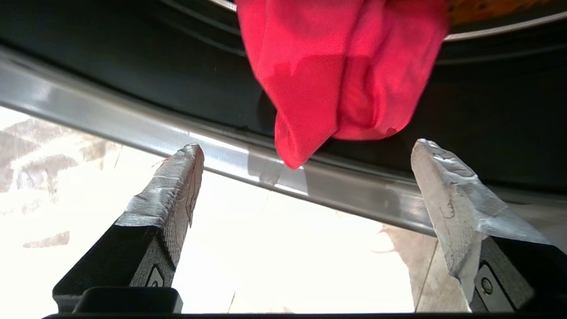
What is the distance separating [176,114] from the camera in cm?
25.8

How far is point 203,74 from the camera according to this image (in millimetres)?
227

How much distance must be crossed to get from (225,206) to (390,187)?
417 millimetres

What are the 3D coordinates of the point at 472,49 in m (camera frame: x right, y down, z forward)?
(0.119, -0.070, 0.176)

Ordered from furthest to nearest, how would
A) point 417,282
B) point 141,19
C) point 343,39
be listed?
point 417,282
point 141,19
point 343,39

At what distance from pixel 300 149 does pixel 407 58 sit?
72 mm

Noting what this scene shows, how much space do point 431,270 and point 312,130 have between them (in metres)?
0.529

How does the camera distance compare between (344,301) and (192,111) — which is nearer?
(192,111)

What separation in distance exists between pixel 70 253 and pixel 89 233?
0.059 m

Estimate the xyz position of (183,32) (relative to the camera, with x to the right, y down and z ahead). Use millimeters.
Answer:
(-75, -98, 215)

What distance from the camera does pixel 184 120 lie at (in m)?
0.261

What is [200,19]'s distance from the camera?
212 mm

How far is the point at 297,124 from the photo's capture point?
0.148 metres

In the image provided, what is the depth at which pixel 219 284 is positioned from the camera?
57.6 cm

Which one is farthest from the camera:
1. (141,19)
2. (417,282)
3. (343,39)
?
(417,282)

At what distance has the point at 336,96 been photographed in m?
0.142

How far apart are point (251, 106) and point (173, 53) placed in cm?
7.2

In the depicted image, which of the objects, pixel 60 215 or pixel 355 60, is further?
pixel 60 215

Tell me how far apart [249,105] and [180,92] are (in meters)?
0.059

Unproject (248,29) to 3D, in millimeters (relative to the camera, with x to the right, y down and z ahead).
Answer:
(-20, -77, 167)

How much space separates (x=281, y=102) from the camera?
14.7 centimetres

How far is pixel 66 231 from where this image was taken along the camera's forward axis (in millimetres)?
620
